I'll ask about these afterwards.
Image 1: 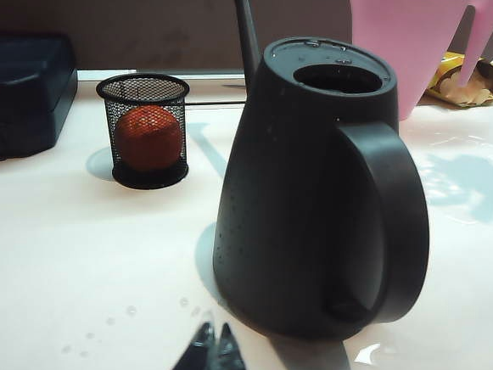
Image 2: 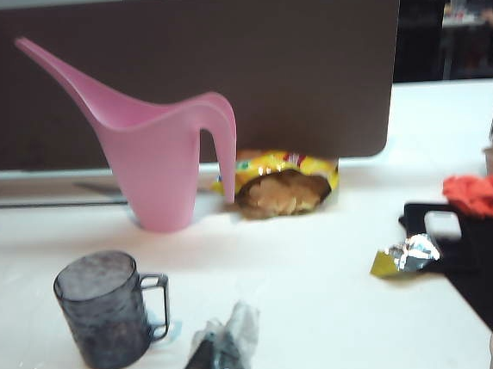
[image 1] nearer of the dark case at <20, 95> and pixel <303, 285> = Pixel <303, 285>.
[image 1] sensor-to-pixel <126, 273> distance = 0.302 m.
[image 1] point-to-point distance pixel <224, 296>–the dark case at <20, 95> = 0.318 m.
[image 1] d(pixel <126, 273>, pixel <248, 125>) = 0.172 m.
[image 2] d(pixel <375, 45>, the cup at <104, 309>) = 0.597 m.
